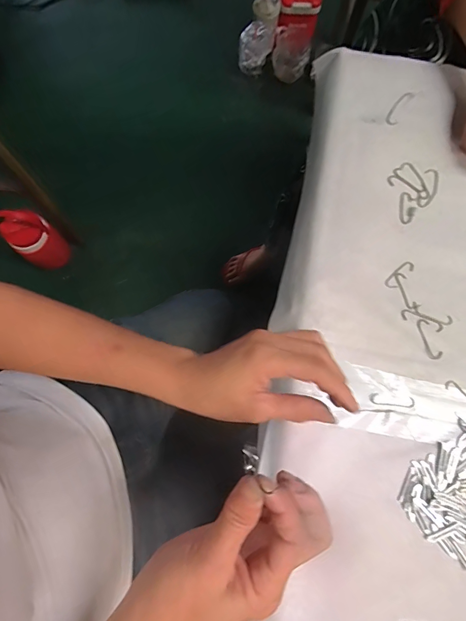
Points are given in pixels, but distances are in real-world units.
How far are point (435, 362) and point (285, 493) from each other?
0.26 metres

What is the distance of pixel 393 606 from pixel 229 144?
1.56m

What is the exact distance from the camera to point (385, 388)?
0.38 m

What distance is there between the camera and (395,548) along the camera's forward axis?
343 millimetres

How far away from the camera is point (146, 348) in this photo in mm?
292

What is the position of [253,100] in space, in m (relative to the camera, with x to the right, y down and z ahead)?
(0.081, -0.853, 1.478)

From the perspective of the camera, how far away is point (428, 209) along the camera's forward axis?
424 mm

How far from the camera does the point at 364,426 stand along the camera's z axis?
1.193 feet

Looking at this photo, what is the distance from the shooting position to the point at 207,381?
0.27 m

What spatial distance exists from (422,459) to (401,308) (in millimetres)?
153

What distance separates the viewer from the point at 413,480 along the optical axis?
354mm

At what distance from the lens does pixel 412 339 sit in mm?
386

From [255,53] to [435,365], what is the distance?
1430 mm

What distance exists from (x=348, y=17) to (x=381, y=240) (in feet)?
3.40

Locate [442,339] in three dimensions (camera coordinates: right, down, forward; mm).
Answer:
(223, 31, 387)

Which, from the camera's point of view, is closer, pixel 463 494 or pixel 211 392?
pixel 211 392

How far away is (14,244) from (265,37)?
115.7 centimetres

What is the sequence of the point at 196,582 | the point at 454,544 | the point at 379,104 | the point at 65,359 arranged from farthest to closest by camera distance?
the point at 379,104 → the point at 454,544 → the point at 65,359 → the point at 196,582

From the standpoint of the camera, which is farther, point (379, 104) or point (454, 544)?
point (379, 104)

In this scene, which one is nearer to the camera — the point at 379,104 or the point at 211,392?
the point at 211,392

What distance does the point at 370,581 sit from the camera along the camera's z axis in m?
0.34

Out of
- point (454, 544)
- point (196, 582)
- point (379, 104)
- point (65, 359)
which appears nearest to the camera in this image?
point (196, 582)

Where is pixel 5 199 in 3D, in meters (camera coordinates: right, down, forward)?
(-0.600, -0.292, 0.959)
